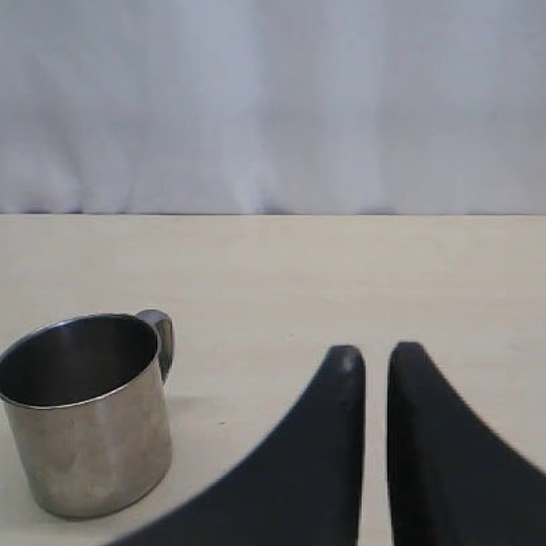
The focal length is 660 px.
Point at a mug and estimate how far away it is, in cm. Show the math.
Location: (78, 382)
Edge pixels: (78, 317), (96, 515)
Apparent span = sqrt((96 - 78)^2 + (515 - 317)^2) = 199 px
Actual span ≈ 11.0 cm
Depth = focal length * actual span / apparent span = 660 * 11.0 / 199 = 36.5 cm
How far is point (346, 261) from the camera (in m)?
0.632
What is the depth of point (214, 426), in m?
0.427
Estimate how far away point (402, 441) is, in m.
0.093
